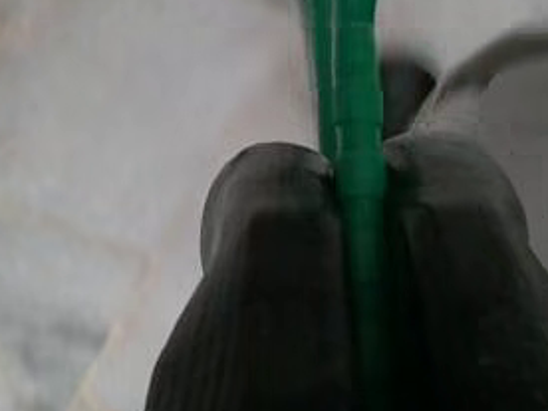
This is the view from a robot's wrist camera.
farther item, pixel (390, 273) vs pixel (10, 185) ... pixel (10, 185)
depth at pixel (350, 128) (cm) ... 8.7
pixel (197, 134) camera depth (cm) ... 61.8
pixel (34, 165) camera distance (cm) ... 63.0
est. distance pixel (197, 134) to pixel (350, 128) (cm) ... 53.7
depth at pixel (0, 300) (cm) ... 66.2
